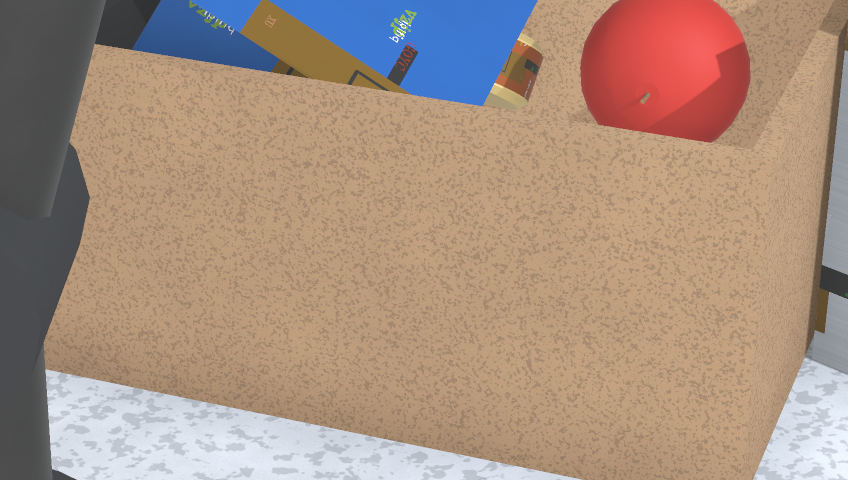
the depth at the point at (817, 311)?
1: 56.5 centimeters
2: 115.2 centimeters
2
I'd like the distance from the camera to the point at (777, 255).
1: 218.1 centimeters
2: 464.5 centimeters
3: 48.1 centimeters
4: 102.4 centimeters
4
Depth estimate for the point at (162, 117), please.
1: 65.1 centimeters
2: 24.7 centimeters
3: 105.8 centimeters
4: 40.1 centimeters
3
what is distance of the point at (629, 33) to the camera
1: 209.7 centimeters
2: 114.9 centimeters
2
camera to the point at (156, 294) distance pls
1: 26.6 centimeters
2: 54.2 centimeters
3: 224.3 centimeters
4: 110.2 centimeters
4
If you measured straight from the point at (162, 117) to the point at (156, 294) with a ruler, what would you get?
1: 5.4 centimeters
2: 9.1 centimeters
3: 26.0 centimeters
4: 15.4 centimeters
2
The point at (806, 349) closer than 50 centimeters to the lens?
1: No
2: Yes
1
Determine the distance from the point at (607, 413) to the point at (817, 311).
1: 23.6 centimeters
2: 15.7 centimeters
2
